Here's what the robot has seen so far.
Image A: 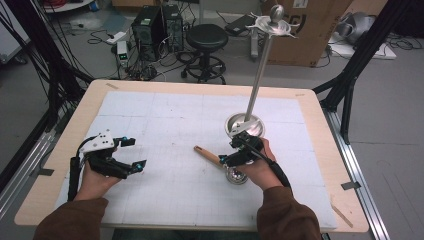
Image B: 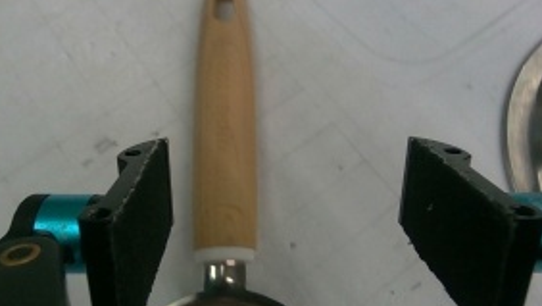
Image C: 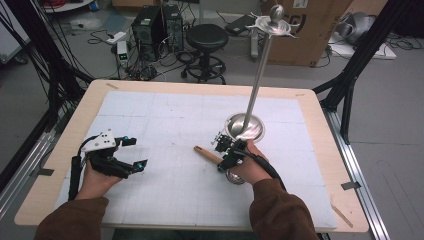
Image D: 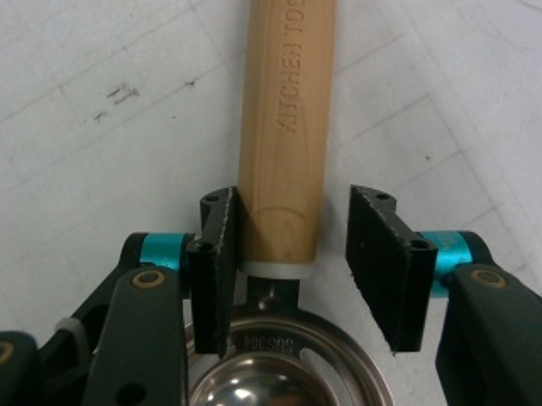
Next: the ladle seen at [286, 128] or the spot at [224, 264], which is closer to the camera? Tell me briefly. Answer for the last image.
Closer: the spot at [224, 264]
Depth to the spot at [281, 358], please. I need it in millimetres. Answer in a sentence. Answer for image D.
It's 86 mm away.
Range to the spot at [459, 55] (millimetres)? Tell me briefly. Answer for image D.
110 mm, roughly.
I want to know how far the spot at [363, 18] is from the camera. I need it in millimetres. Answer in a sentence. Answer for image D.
The spot at [363, 18] sits about 109 mm away.
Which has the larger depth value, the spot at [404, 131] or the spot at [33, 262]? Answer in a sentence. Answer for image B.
That would be the spot at [404, 131].
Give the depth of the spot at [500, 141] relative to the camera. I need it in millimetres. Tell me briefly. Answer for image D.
Approximately 110 mm.
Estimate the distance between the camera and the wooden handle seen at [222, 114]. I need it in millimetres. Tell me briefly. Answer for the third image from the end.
Close to 149 mm.
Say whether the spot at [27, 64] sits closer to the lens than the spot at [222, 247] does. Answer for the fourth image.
No
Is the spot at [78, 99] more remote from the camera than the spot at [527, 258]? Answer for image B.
Yes
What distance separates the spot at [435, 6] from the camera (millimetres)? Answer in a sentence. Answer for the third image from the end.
It's roughly 188 mm from the lens.
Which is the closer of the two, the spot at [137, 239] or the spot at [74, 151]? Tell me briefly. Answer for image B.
The spot at [137, 239].
